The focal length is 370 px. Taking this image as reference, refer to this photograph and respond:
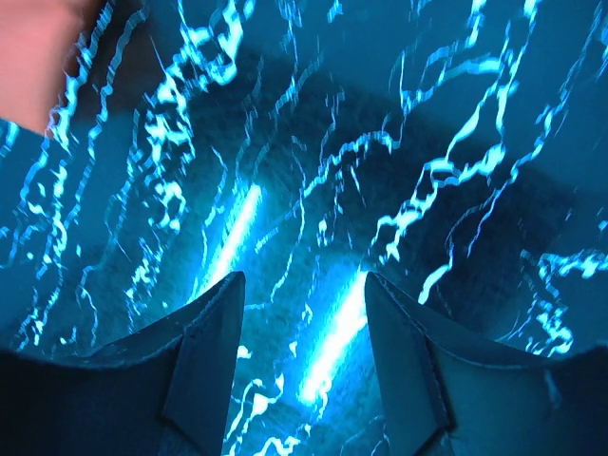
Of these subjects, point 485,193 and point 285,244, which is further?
point 285,244

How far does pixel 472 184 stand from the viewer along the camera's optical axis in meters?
0.27

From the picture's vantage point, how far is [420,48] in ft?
0.87

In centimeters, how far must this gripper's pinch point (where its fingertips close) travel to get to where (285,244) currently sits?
15.6

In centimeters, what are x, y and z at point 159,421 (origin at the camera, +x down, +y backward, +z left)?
(3.3, -6.5, 2.6)

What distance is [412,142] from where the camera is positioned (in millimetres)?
274

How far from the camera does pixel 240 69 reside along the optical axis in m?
0.30

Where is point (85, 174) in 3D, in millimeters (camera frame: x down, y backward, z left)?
(-54, -342, 206)

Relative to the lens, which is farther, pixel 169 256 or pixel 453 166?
pixel 169 256

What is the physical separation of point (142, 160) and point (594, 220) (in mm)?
354

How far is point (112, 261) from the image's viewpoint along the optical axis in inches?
13.56

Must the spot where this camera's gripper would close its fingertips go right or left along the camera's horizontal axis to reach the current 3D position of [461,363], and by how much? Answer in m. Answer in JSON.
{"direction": "right", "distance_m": 0.027}

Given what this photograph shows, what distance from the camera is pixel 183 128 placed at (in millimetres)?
315

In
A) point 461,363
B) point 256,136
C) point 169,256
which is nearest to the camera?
point 461,363

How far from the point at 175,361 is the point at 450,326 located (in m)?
0.06

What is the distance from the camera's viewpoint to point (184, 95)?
0.31 m

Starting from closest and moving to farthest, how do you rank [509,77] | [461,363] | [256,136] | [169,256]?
[461,363]
[509,77]
[256,136]
[169,256]

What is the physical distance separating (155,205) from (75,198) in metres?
0.09

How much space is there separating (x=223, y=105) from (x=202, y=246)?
11.9 centimetres

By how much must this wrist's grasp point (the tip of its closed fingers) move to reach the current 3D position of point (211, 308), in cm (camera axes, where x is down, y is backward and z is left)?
(0.2, 4.6, 2.5)

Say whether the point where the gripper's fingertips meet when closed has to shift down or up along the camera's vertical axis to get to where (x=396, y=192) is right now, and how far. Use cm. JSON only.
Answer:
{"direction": "up", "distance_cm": 4.9}

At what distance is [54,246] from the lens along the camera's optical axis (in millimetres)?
358

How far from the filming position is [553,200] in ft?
0.84

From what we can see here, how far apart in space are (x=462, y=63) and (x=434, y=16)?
0.127ft

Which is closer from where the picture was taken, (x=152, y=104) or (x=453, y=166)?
(x=453, y=166)

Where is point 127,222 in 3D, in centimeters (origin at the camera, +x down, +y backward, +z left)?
(-0.8, -33.6, 16.4)

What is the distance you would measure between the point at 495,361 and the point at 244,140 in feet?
0.89
